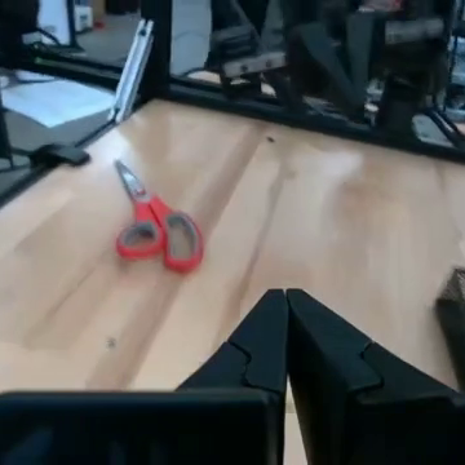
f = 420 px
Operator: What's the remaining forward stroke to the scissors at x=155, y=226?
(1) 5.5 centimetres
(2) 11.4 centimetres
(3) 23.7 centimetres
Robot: 3
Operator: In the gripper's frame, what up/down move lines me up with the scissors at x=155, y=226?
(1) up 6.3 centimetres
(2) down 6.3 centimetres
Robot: 2
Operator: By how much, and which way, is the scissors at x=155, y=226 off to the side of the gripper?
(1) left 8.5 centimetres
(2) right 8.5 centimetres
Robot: 1
